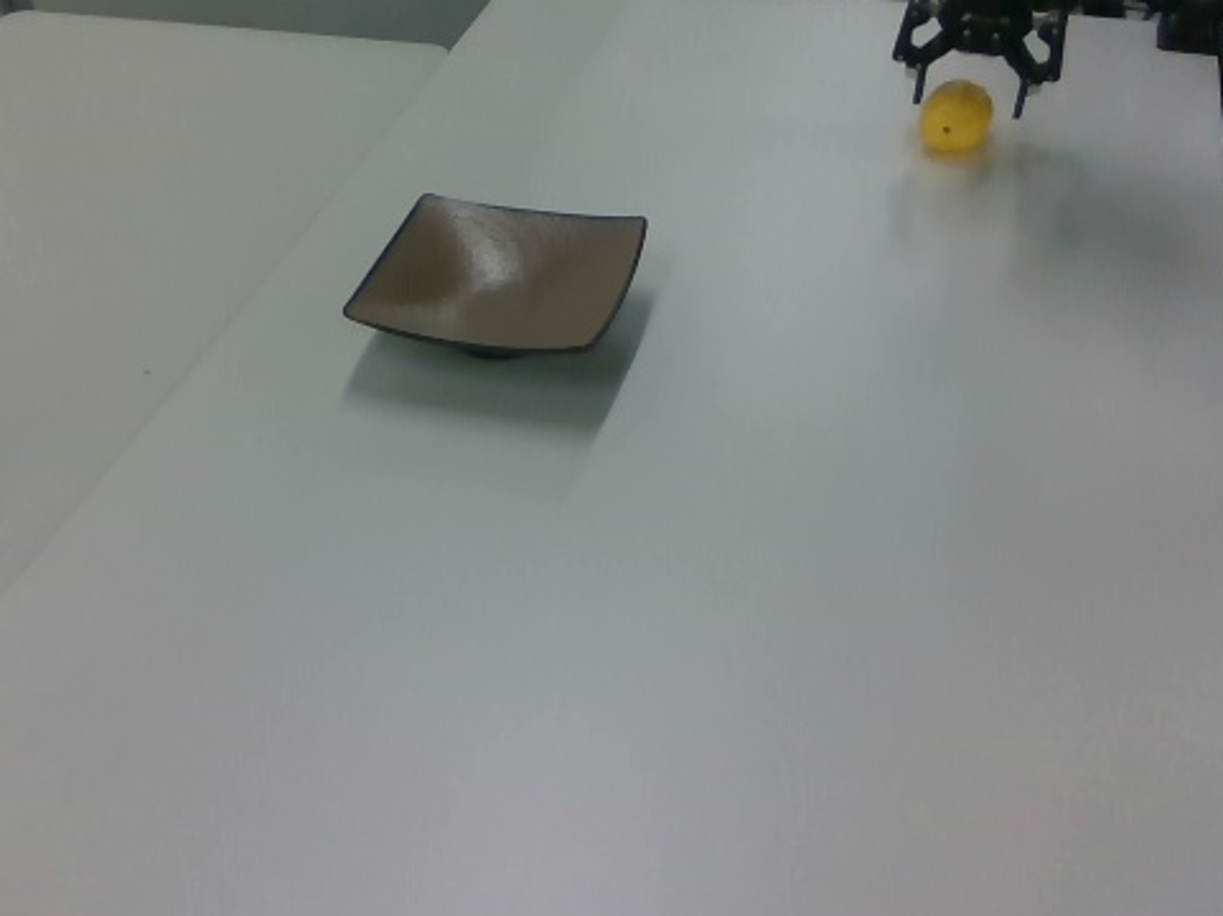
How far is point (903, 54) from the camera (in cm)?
148.3
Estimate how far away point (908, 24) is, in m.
1.46
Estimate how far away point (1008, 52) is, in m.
1.44
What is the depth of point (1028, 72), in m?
1.45
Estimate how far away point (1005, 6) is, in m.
1.39
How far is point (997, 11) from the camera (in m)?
1.40
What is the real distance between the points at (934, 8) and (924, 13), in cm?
1.0
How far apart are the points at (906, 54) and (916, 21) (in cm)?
3.6
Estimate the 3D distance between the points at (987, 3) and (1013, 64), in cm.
7.9
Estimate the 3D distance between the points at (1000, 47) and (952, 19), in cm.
5.1
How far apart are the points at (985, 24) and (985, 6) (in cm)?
4.1
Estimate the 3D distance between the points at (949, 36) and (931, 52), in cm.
2.3
